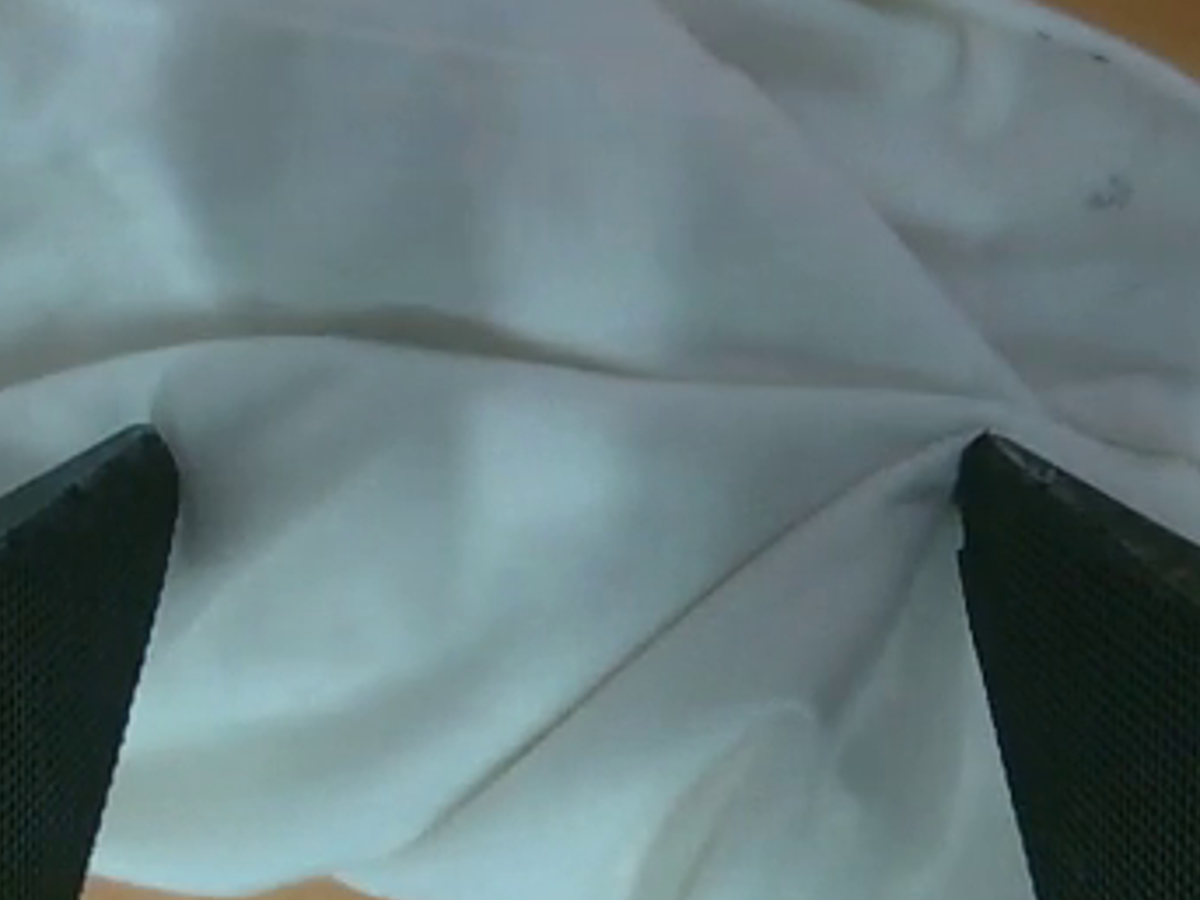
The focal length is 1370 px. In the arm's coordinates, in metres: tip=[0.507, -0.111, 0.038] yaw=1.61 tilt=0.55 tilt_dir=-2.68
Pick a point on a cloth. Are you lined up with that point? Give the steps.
Cloth: pixel (64, 33)
Spot straight below the gripper: (562, 478)
Offset right in the picture ≈ -0.049 m
Offset up in the picture ≈ 0.047 m
Picture right, in the arm's axes = (cos(yaw), sin(yaw)) = (cos(1.61), sin(1.61)) = (-0.039, 0.999)
Picture up, in the arm's axes = (-sin(yaw), cos(yaw)) = (-0.999, -0.039)
Move = offset right × picture right + offset up × picture up = -0.049 × (-0.039, 0.999) + 0.047 × (-0.999, -0.039) = (-0.045, -0.051) m
New position = tip + move = (0.507, -0.111) + (-0.045, -0.051) = (0.462, -0.162) m
Distance to move = √((-0.045)² + (-0.051)²) = 0.068 m
Lined up (within 0.02 m)? 0.068 ≥ 0.02, so no
